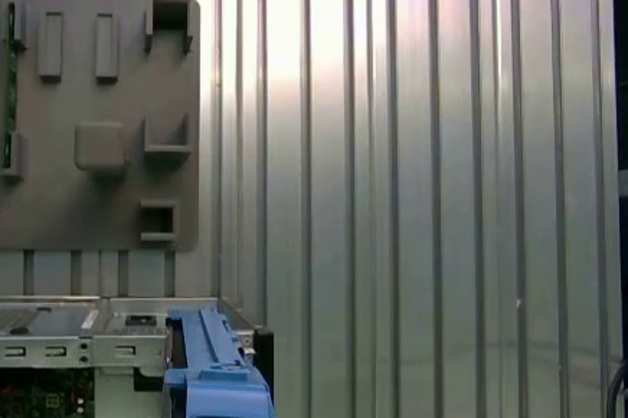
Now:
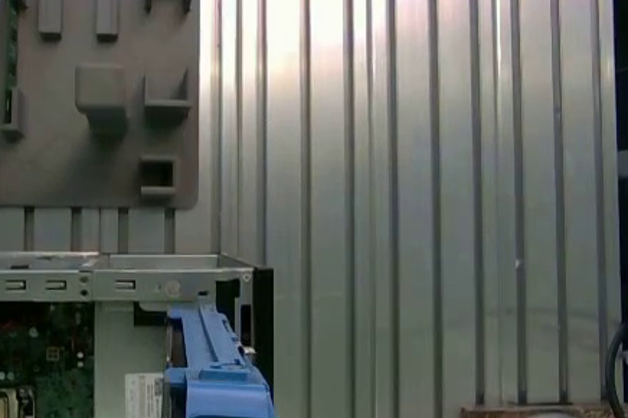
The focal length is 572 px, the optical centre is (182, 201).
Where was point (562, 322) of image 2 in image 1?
[563, 361]
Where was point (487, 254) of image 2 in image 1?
[488, 293]
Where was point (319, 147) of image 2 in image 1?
[319, 187]
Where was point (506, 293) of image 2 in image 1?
[507, 332]
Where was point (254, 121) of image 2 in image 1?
[254, 161]
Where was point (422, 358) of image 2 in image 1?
[423, 398]
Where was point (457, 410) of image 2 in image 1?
out of view
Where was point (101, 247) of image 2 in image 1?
[101, 289]
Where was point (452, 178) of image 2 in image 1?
[453, 217]
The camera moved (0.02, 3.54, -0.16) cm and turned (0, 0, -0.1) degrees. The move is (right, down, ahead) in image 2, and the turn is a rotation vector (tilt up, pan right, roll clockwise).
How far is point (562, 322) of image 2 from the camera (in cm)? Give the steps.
Same point in image 1: (563, 361)
Lens distortion: too large to triangulate
Estimated depth ≈ 51.4 cm
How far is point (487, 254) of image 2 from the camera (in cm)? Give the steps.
Same point in image 1: (488, 293)
Lens distortion: small
With the camera's turn undone = (488, 293) rotated by (0, 0, 0.1) degrees = (488, 294)
Shift in y = 294 − 254 = 40 px
Pixels from centre = 294 − 201 = 93 px
Depth = (focal length × move down − pixels from centre × move ahead) ÷ shift = (572 × 3.54 − 93 × (-0.16)) ÷ 40 = (2024.88 − (-14.88)) ÷ 40 = 2039.76 ÷ 40 = 51.0 cm
